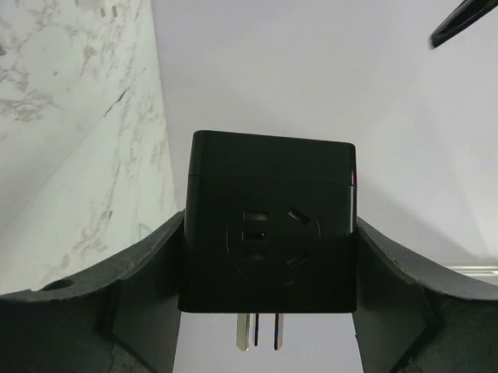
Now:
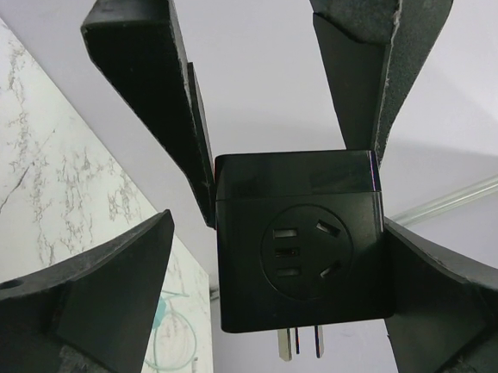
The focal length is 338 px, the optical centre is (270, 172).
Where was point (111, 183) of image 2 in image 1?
[158, 133]
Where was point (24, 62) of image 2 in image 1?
[146, 3]
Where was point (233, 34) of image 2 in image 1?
[315, 59]
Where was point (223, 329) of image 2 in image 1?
moved
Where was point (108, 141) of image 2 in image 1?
[167, 97]
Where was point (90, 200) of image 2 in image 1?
[145, 139]
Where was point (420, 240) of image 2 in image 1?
on the gripper
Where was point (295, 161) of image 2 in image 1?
moved
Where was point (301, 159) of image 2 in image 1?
moved
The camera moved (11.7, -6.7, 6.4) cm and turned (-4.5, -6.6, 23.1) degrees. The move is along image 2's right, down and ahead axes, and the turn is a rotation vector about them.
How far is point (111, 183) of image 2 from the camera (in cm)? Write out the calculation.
Match in image 1: (158, 133)
Lens distortion: small
Without the rotation = (158, 133) rotated by (4.5, 6.6, -23.1) degrees = (187, 147)
Shift in x = 187 - 111 = 76 px
Pixels from centre = 187 - 270 = -83 px
Depth = (focal length × move right - pixels from centre × move ahead) / shift = (338 × 11.7 - (-83) × 6.4) / 76 = (3954.6 - (-531.2)) / 76 = 4485.8 / 76 = 59.0 cm
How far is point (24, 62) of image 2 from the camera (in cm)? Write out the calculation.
Match in image 1: (146, 3)
Lens distortion: small
Without the rotation = (146, 3) rotated by (4.5, 6.6, -23.1) degrees = (124, 33)
Shift in x = 124 - 24 = 100 px
Pixels from centre = 124 - 270 = -146 px
Depth = (focal length × move right - pixels from centre × move ahead) / shift = (338 × 11.7 - (-146) × 6.4) / 100 = (3954.6 - (-934.4)) / 100 = 4889 / 100 = 48.9 cm
